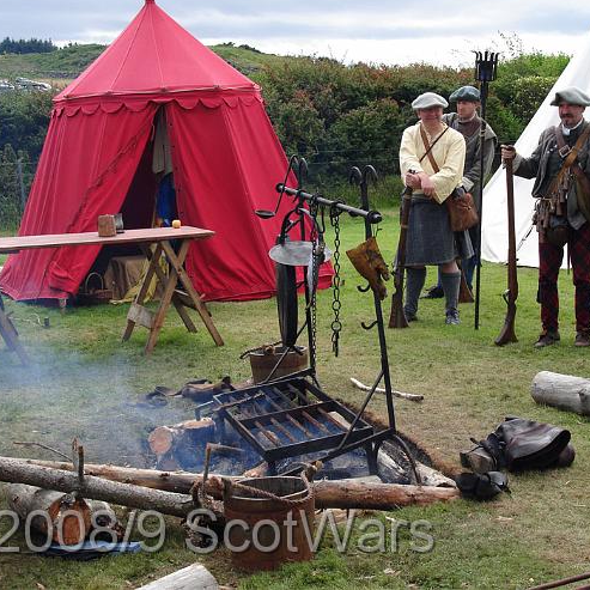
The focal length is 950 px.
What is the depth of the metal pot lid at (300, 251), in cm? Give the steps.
Edges: (268, 253), (331, 253)
Real size ≈ 30.3 cm
Size in pixels = 331 − 268 = 63 px
Distance = focal length × real size / size in pixels = 950 × 30.3 / 63 = 456.9 cm
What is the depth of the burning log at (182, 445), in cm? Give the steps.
Edges: (147, 439), (214, 439)
Real size ≈ 30.7 cm
Size in pixels = 214 − 147 = 67 px
Distance = focal length × real size / size in pixels = 950 × 30.7 / 67 = 435.3 cm
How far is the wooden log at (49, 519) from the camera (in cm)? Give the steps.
Edges: (9, 505), (91, 524)
Real size ≈ 30.5 cm
Size in pixels = √((91 − 9)² + (524 − 505)²) = 84 px
Distance = focal length × real size / size in pixels = 950 × 30.5 / 84 = 344.9 cm
